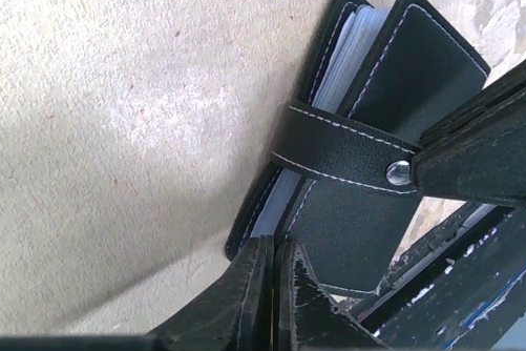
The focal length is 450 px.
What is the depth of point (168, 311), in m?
0.157
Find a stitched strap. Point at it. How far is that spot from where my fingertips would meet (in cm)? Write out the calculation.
Where the fingertips would meet: at (276, 249), depth ≈ 14.8 cm
Stitched strap: at (329, 147), depth ≈ 13.6 cm
Forward = object depth − fingertip depth = 13.6 − 14.8 = -1.2 cm
Right of the fingertips ≈ 1.6 cm
Down from the fingertips ≈ -3.3 cm
Total distance = √(forward² + right² + down²) = √((-1.2)² + 1.6² + (-3.3)²) = 3.9 cm
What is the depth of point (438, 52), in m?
0.155
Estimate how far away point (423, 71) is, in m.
0.154
